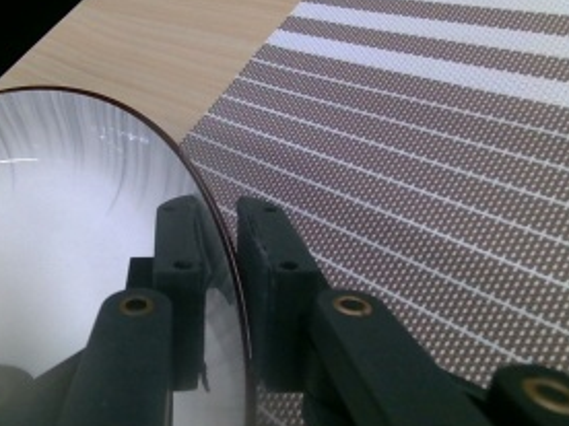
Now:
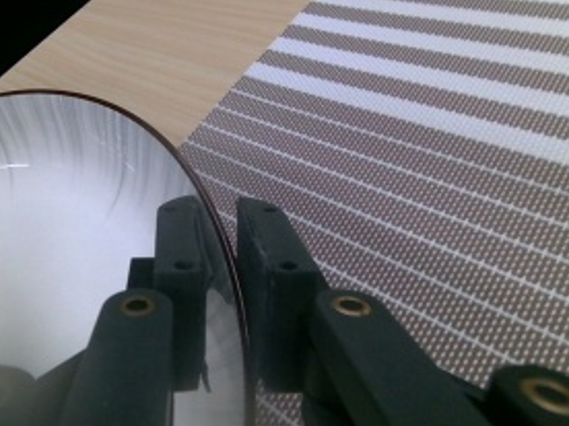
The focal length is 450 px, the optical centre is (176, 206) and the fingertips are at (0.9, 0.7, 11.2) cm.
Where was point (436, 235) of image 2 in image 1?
[439, 223]
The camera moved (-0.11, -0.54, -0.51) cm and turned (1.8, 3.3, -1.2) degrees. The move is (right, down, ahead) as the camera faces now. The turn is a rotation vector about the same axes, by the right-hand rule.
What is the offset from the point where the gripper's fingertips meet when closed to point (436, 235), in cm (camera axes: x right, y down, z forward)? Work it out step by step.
Same point in image 1: (439, 223)
Lens distortion: too large to triangulate
Depth by eye ≈ 15.5 cm
Right of the camera = (x - centre x) · depth / focal length = (436 - 176) · 15.5 / 450 = 9.0 cm
Down from the camera = (y - centre y) · depth / focal length = (235 - 206) · 15.5 / 450 = 1.0 cm
From the fingertips = (right, down, depth) - fingertips = (9.0, 1.0, 15.5) - (0.9, 0.7, 11.2) = (8.1, 0.3, 4.3) cm
Between the fingers? no
